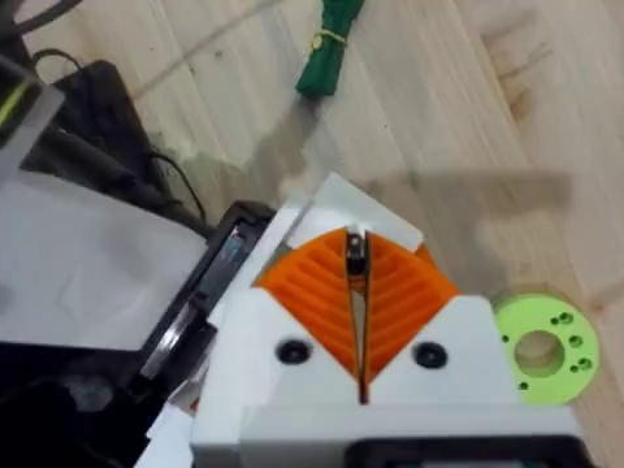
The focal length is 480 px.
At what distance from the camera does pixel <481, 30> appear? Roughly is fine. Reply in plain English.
Relative to the camera, pixel <481, 30> sits at a depth of 35cm.
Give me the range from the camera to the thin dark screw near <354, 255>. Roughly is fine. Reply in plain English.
From the viewpoint of this photo, the thin dark screw near <354, 255> is 17cm away.
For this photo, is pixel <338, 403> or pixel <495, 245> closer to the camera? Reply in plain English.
Measured from the camera, the closer of pixel <338, 403> and pixel <495, 245> is pixel <338, 403>.
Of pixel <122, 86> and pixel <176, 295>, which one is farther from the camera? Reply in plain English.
Depth comparison of pixel <176, 295> and pixel <122, 86>: the farther is pixel <122, 86>.
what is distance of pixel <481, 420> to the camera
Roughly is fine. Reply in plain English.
The camera sees pixel <481, 420> at a depth of 9cm.
